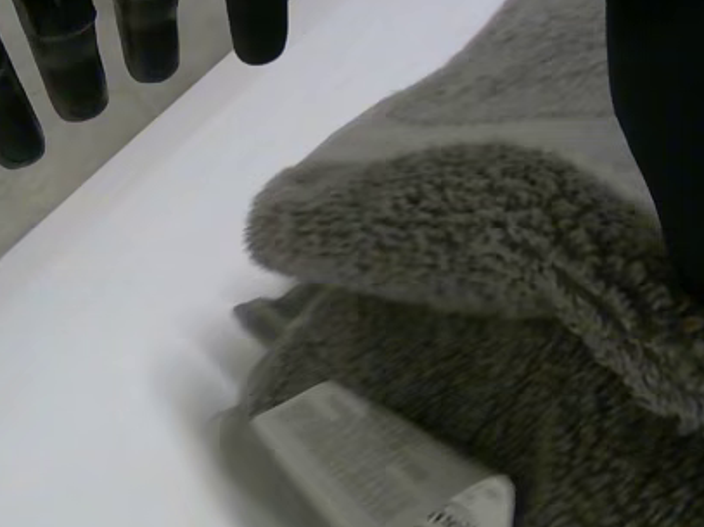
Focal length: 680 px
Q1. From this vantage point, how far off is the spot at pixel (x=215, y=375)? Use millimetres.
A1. 233 mm

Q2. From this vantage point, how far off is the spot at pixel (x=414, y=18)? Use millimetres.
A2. 404 mm

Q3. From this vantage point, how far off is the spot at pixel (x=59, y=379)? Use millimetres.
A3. 303 mm

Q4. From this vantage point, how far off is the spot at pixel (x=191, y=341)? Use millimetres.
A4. 261 mm

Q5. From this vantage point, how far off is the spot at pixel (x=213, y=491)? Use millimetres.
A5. 188 mm

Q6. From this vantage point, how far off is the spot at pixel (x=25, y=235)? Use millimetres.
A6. 611 mm

